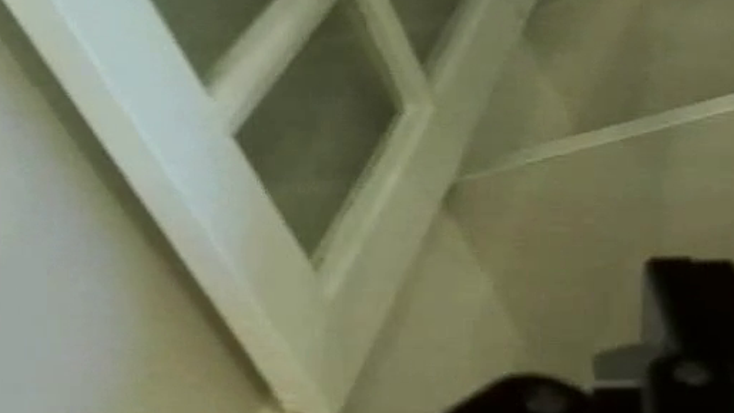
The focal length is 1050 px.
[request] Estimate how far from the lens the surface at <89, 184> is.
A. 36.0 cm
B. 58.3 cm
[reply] B
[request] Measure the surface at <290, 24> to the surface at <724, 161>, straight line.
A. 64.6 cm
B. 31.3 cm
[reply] B
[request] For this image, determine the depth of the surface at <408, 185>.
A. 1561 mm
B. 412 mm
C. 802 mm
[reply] C
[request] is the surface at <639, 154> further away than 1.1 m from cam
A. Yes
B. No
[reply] B
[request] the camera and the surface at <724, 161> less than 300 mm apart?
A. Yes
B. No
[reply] B
